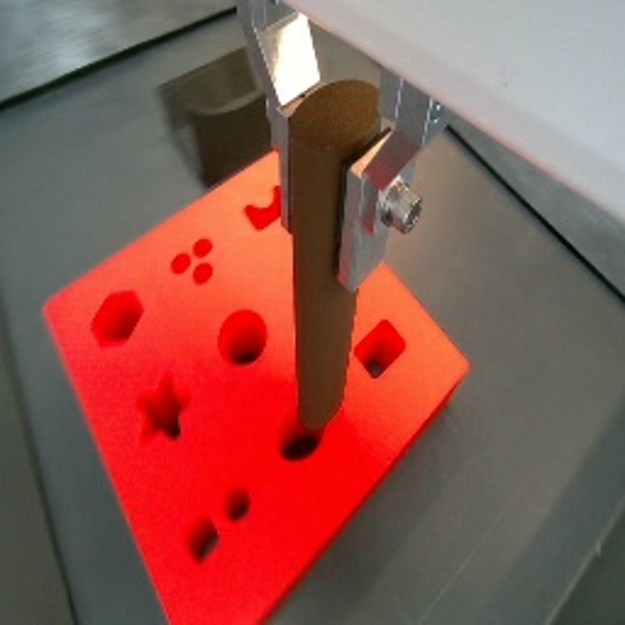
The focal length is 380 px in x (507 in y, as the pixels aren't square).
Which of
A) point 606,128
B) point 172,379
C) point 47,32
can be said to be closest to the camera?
point 606,128

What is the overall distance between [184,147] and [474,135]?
1.118ft

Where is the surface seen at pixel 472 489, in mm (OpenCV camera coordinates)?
(128, 100, 291)

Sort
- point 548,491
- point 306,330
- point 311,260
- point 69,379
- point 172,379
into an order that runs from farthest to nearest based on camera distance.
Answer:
point 69,379, point 548,491, point 172,379, point 306,330, point 311,260

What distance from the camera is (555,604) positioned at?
0.854 ft

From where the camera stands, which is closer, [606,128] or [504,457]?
[606,128]

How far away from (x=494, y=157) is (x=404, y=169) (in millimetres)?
396

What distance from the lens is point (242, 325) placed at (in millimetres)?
299

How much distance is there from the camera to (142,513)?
0.751 feet

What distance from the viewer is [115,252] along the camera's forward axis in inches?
14.74

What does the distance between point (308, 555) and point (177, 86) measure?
15.71 inches

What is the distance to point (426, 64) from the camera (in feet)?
0.256

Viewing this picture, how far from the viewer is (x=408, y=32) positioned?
7.8cm

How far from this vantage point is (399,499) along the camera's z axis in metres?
0.286

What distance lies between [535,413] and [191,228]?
313 millimetres

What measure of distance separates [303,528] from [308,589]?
0.053 m

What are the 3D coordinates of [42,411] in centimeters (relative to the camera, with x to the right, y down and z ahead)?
(-21.1, 5.8, 30.4)

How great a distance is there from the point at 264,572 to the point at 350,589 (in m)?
0.074

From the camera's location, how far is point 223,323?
0.286 meters

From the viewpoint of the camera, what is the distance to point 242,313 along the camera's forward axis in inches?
11.56

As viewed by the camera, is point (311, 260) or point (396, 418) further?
point (396, 418)

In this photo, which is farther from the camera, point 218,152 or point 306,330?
point 218,152

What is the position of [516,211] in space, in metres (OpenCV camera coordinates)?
(0.232, -0.086, 0.416)
